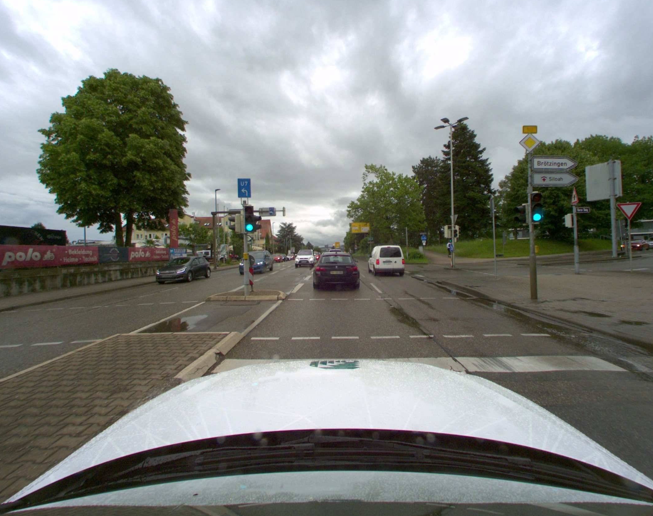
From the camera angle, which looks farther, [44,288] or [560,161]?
[44,288]

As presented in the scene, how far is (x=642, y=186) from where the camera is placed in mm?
44603

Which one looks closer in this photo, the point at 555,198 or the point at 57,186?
the point at 57,186

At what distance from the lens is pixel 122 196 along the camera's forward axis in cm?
2444

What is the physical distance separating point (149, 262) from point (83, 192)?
7122 millimetres

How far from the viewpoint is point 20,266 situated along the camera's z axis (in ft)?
41.5

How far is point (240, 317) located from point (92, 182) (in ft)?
76.0

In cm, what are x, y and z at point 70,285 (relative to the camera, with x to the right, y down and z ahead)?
(-1251, 132, 1488)

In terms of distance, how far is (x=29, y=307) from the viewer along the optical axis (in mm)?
10326

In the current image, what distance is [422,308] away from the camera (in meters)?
7.74

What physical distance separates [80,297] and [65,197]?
15.8m

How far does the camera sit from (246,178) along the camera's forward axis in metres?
9.58

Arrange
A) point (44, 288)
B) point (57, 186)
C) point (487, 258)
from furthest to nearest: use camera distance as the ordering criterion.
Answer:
point (487, 258)
point (57, 186)
point (44, 288)

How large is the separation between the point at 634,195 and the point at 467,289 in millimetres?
57734

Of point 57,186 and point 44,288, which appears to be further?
point 57,186

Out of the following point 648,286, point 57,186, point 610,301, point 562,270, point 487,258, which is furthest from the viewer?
point 487,258

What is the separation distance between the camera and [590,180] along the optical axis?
2538 cm

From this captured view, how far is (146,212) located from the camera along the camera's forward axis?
30.9m

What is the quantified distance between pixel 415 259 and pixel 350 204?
13952 millimetres

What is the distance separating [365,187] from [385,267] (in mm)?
29916

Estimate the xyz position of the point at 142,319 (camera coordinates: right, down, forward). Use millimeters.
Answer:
(-4275, 1395, 7091)

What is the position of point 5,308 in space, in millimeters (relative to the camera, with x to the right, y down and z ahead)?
(-10308, 1590, 9833)

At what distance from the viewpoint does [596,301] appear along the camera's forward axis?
7.64 meters
